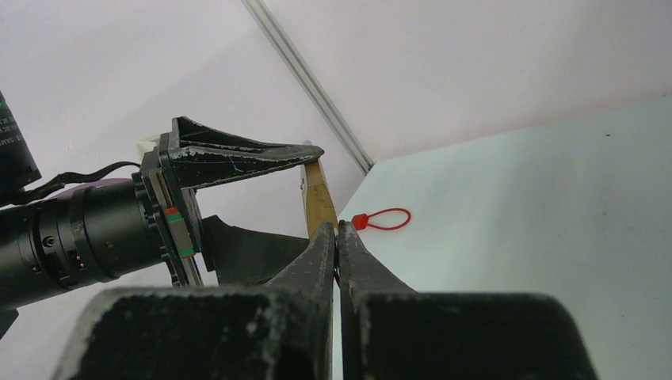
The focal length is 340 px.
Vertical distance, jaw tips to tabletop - 11.7 inches
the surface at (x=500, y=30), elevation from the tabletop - 7.5 inches
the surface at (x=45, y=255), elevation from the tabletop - 14.1 inches
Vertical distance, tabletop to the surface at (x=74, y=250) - 13.8 inches
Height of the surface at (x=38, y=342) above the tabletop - 9.9 inches
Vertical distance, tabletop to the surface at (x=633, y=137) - 0.0 inches
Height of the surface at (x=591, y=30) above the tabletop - 5.2 inches
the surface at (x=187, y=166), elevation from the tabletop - 13.8 inches
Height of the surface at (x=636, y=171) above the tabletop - 0.0 inches
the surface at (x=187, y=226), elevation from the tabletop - 12.9 inches
